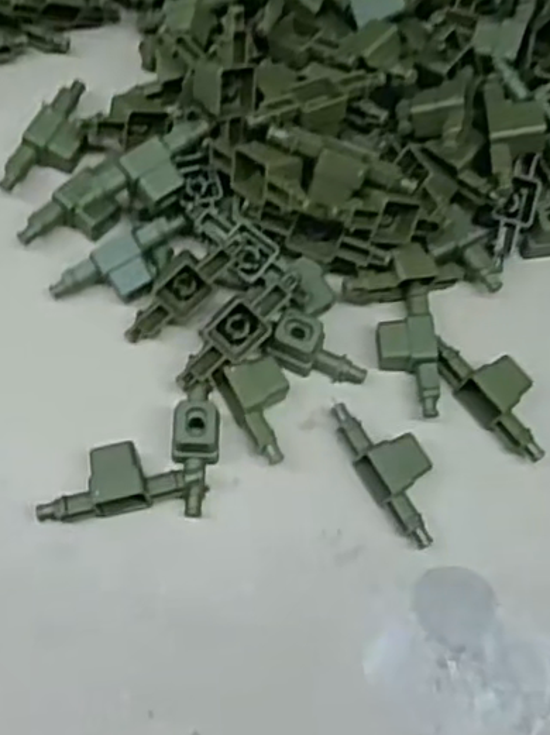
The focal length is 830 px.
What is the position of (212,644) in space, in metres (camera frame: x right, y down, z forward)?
(-0.026, 0.112, 0.334)

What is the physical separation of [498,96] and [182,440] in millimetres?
217

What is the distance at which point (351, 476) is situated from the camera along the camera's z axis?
36.4 centimetres

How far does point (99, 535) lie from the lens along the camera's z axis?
0.34 metres

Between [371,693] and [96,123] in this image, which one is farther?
[96,123]

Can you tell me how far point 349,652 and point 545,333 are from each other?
177mm

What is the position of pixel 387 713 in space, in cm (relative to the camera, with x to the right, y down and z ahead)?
(4.5, 13.8, 33.2)

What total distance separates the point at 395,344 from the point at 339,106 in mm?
109

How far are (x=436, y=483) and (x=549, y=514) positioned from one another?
5.3 cm

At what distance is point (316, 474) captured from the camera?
1.192 feet

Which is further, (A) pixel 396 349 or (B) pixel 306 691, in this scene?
(A) pixel 396 349

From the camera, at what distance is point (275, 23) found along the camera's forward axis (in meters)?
0.39

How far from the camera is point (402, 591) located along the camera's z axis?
350 millimetres

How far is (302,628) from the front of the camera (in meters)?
0.34

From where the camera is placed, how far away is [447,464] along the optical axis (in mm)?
366

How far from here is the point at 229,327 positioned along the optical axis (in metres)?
0.36

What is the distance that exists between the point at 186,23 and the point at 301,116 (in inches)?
3.17

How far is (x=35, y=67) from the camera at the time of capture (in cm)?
42.1

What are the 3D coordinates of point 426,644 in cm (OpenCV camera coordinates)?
(6.2, 11.4, 34.4)

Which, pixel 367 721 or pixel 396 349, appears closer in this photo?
pixel 367 721

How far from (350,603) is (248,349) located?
0.12 meters
